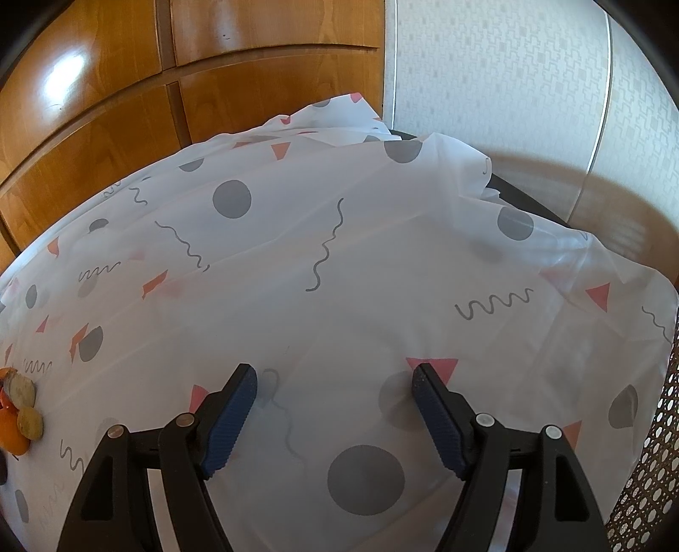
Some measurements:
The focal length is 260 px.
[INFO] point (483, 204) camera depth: 6.2 inches
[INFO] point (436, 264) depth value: 6.2 inches
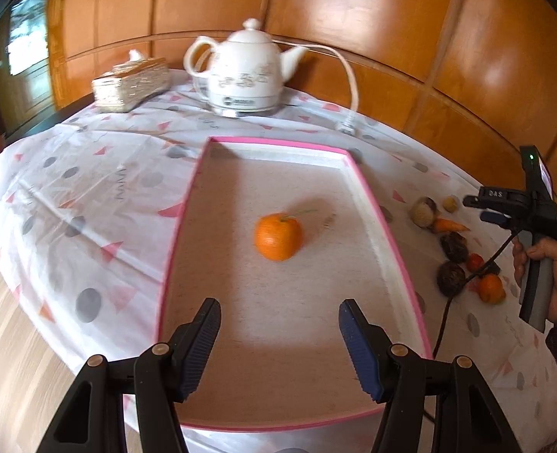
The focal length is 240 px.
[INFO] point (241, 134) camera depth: 12.1 inches
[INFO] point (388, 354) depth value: 2.6 inches
